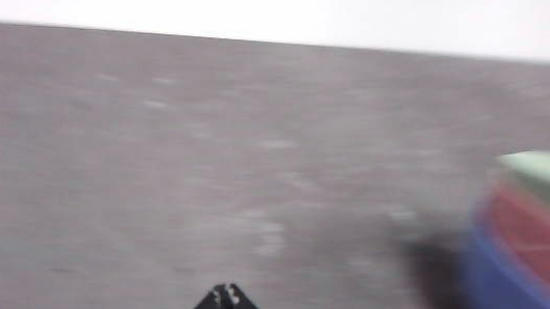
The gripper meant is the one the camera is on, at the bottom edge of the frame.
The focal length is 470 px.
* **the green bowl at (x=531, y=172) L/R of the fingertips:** right
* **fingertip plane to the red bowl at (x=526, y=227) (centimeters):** 11
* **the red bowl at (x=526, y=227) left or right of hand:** right
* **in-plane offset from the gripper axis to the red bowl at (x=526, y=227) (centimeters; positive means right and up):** 16, -3
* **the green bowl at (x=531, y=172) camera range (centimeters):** 28
